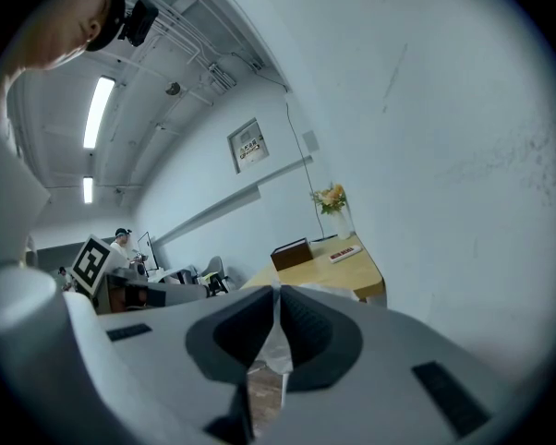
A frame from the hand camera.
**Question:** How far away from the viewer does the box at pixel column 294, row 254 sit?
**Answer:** 0.69 meters.

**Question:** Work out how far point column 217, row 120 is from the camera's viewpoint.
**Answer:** 1.62 meters, roughly.

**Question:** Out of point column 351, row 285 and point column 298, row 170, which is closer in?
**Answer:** Should be point column 351, row 285.

